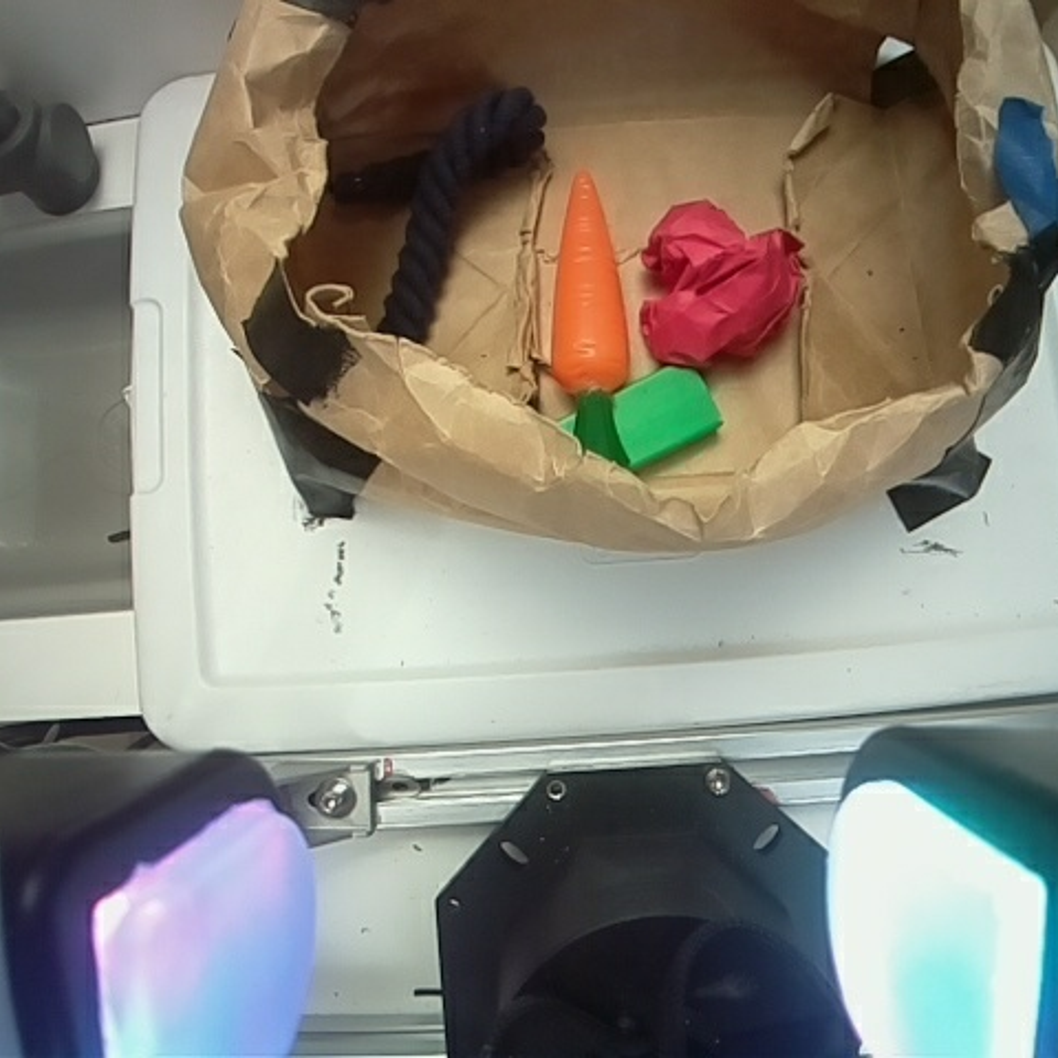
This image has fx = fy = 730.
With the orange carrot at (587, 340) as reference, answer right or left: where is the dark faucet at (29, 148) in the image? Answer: left
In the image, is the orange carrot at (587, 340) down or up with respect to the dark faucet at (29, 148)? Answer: down
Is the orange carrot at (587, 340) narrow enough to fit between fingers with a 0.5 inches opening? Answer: no
